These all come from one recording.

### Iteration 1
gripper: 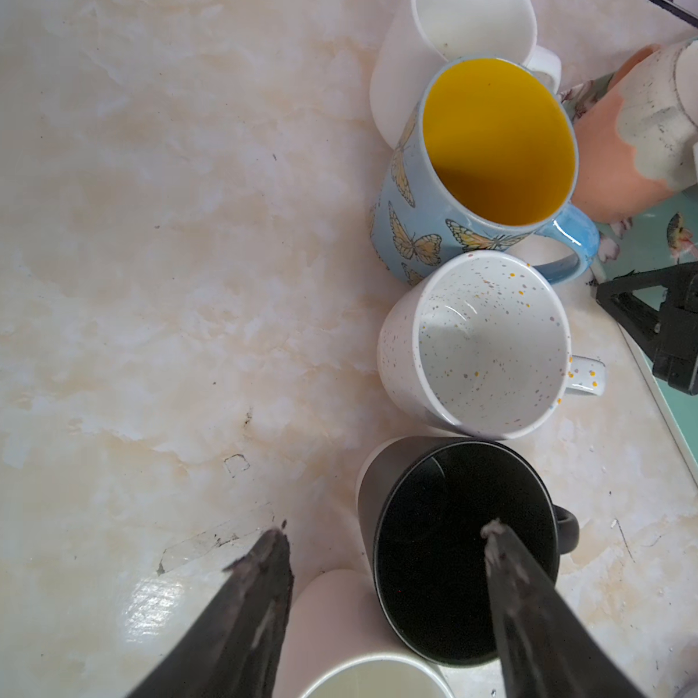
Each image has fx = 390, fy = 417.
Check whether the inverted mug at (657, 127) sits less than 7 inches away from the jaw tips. no

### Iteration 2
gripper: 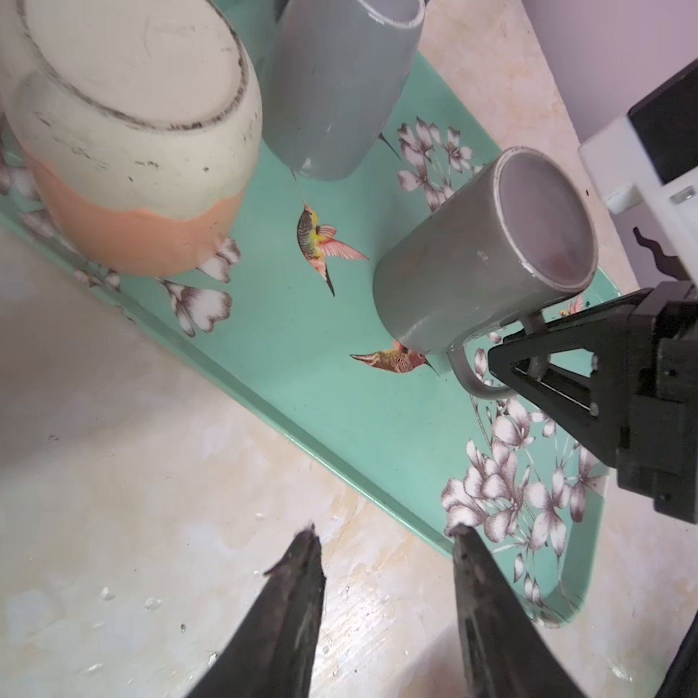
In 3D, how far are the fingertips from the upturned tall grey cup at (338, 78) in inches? Approximately 8.2 inches.
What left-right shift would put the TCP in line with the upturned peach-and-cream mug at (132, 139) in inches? Estimate: 3.1 inches left.
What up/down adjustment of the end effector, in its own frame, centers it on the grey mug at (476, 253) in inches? Estimate: 1.3 inches up.

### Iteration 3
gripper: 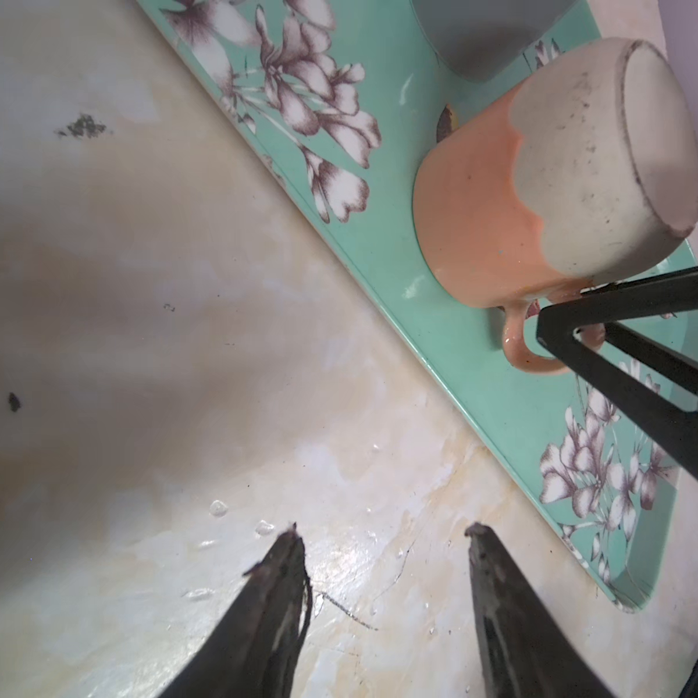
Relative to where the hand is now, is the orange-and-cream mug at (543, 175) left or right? Right, judging by the image.
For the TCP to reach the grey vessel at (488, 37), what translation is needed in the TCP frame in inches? Travel 2.3 inches right, 5.0 inches up and 7.3 inches forward.
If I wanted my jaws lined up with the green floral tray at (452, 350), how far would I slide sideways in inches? 1.5 inches right to line up with the green floral tray at (452, 350).

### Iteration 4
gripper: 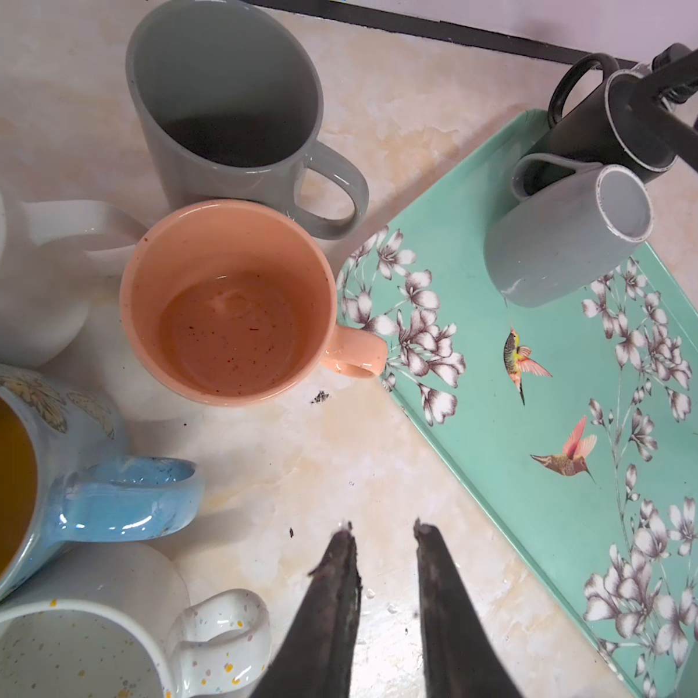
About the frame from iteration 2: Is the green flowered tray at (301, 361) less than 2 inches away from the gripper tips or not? no
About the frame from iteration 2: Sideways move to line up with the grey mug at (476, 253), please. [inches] About 1.9 inches right, I think.
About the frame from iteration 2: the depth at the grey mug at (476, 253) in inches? Roughly 7.7 inches.
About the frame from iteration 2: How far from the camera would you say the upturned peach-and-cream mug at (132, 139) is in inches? Somewhere near 4.9 inches.
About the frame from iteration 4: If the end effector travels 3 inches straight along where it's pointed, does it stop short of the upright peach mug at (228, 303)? yes
